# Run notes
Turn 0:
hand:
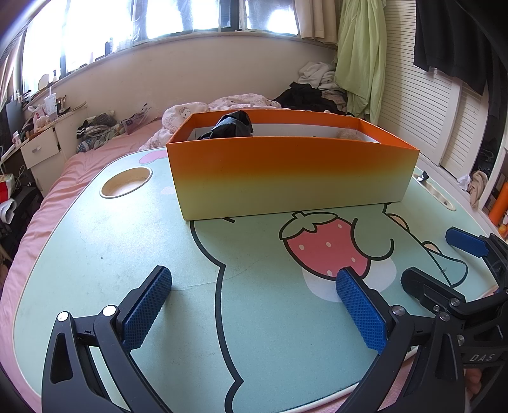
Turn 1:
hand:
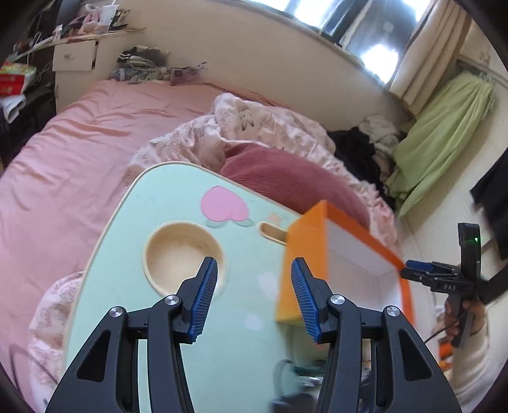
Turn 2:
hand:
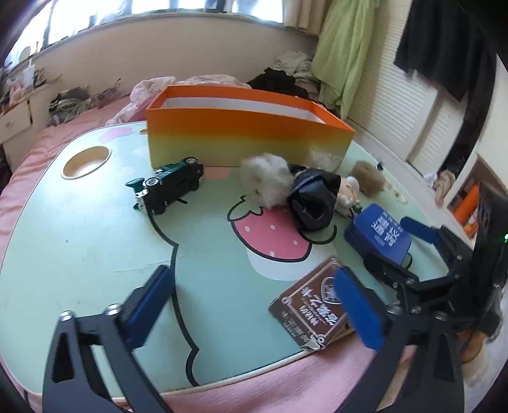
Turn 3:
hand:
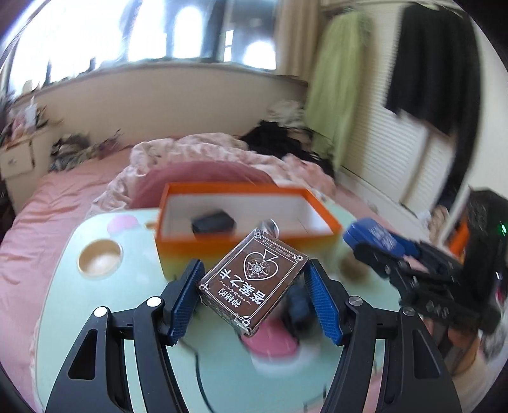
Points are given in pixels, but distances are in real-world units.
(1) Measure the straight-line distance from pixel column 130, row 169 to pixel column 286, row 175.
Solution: 56.4 cm
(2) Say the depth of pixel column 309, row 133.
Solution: 126.7 cm
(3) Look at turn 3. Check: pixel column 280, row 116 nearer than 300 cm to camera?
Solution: yes
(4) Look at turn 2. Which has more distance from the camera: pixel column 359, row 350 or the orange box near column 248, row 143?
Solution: the orange box near column 248, row 143
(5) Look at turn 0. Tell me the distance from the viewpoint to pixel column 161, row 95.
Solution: 101.8 cm
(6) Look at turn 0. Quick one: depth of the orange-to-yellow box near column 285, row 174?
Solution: 14.5 cm
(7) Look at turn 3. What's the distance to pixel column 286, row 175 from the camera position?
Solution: 70.3 cm
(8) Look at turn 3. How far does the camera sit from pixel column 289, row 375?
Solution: 14.2 cm
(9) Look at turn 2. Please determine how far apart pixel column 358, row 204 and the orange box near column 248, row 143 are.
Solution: 13.3 cm
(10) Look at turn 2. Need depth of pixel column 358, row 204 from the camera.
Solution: 18.6 cm
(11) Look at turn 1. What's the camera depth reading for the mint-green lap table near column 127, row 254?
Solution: 17.4 cm
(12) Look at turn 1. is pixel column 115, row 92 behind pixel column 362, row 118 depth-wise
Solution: no
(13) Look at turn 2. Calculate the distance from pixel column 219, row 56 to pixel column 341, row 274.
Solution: 140.8 cm
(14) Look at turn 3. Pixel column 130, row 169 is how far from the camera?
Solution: 57.7 cm
